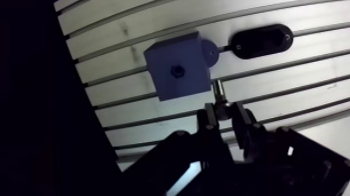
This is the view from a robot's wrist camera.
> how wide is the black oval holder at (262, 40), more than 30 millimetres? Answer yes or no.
Yes.
